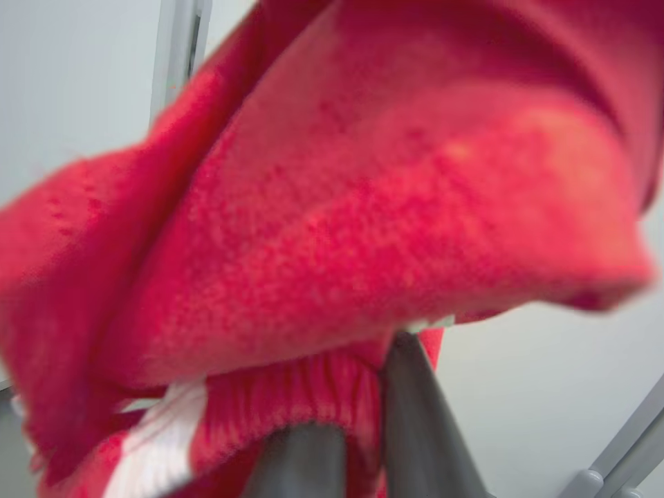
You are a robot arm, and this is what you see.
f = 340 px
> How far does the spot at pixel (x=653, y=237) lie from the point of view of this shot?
~43.8 cm
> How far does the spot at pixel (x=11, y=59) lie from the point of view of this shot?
~43.4 cm
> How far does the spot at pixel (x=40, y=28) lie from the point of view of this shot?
~44.5 cm
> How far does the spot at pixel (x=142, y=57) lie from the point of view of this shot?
~57.2 cm
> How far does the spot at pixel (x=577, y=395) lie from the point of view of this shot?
~52.4 cm
